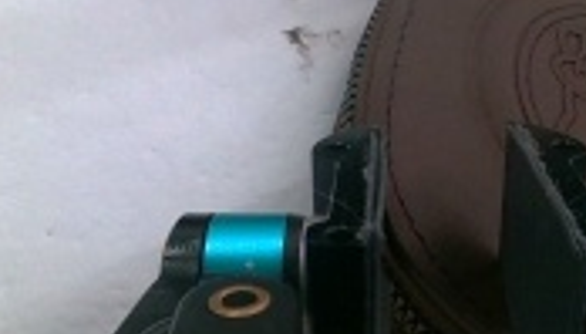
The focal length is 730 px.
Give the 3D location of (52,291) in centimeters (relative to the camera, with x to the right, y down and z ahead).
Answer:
(-3.6, 1.9, 11.5)

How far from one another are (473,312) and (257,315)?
39 millimetres

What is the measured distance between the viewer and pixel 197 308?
7.0 centimetres

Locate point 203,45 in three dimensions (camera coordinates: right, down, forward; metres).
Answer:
(-0.017, -0.024, 0.149)

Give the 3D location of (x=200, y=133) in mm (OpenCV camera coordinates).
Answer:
(-16, -6, 137)

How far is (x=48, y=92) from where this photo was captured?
0.442ft

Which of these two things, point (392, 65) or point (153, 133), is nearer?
point (392, 65)

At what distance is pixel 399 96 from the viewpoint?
0.109 metres

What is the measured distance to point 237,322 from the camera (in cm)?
6.8

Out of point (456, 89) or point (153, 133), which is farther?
point (153, 133)

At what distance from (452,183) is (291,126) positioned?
1.82 inches

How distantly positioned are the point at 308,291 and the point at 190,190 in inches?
2.31

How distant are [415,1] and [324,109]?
0.033 meters

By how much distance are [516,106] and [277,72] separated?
2.08 inches

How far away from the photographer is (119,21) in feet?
0.484

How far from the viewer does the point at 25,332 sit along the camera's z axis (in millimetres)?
111

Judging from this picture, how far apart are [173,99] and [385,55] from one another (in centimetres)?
4.5

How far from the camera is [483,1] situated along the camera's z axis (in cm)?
12.7

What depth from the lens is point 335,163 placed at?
0.291 feet

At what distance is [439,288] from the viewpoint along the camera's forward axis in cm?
9.7
